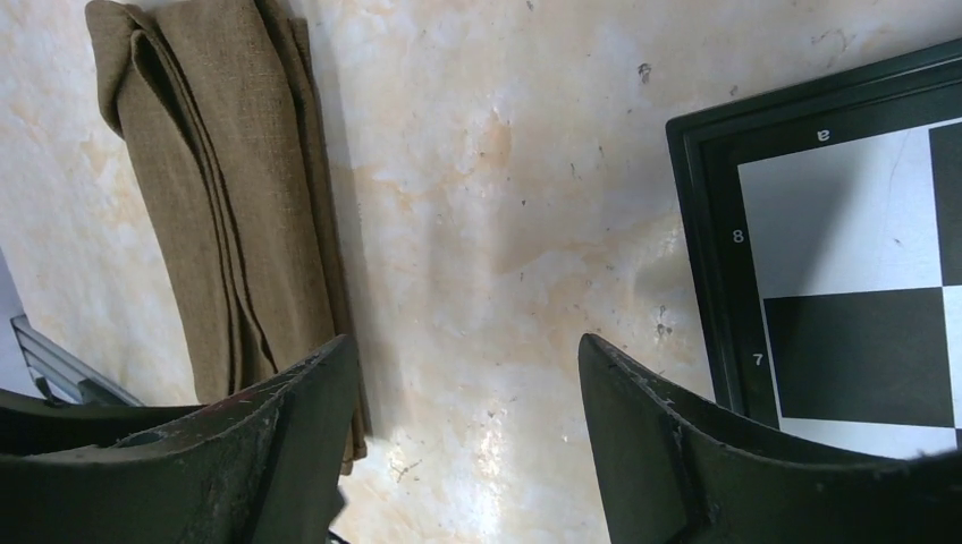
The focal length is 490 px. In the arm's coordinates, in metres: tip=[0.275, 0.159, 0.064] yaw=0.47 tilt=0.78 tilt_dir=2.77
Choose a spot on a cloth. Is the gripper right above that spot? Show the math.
Cloth: pixel (205, 78)
Going straight down, the gripper lands at: (543, 293)
Gap right in the picture ~ -0.177 m
Gap up in the picture ~ 0.083 m
Picture right, in the arm's axes = (cos(yaw), sin(yaw)) = (cos(0.47), sin(0.47)) = (0.892, 0.453)
Picture up, in the arm's axes = (-sin(yaw), cos(yaw)) = (-0.453, 0.892)
Move = gap right * picture right + gap up * picture up = -0.177 * (0.892, 0.453) + 0.083 * (-0.453, 0.892) = (-0.195, -0.006) m
Target = tip + move = (0.275, 0.159) + (-0.195, -0.006) = (0.080, 0.153) m
Distance to move = sqrt((-0.195)**2 + (-0.006)**2) = 0.195 m
Lined up (within 0.02 m)? 0.195 >= 0.02, so no
